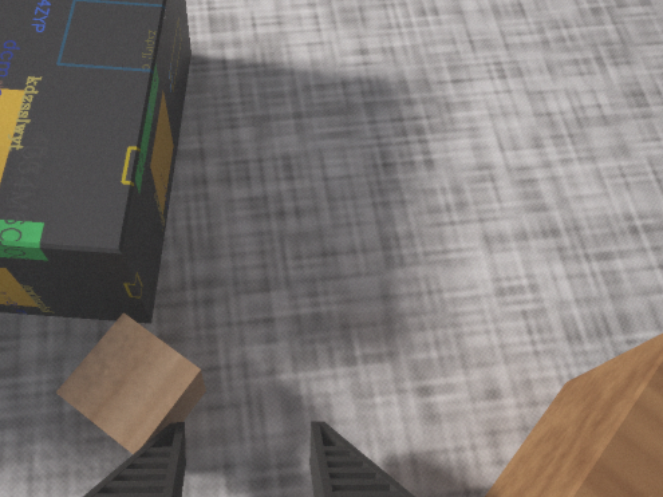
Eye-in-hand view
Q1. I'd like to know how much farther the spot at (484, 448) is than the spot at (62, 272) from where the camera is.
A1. My estimate is 3 centimeters.

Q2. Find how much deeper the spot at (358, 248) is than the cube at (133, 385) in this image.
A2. My estimate is 5 centimeters.

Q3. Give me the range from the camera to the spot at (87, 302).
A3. Approximately 17 centimeters.

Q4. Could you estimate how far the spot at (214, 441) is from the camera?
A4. 18 centimeters from the camera.

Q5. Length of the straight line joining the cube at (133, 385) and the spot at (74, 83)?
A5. Approximately 8 centimeters.

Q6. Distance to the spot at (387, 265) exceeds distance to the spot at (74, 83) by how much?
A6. The spot at (387, 265) is 5 centimeters farther back.

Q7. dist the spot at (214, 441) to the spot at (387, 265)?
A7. About 7 centimeters, straight-line.

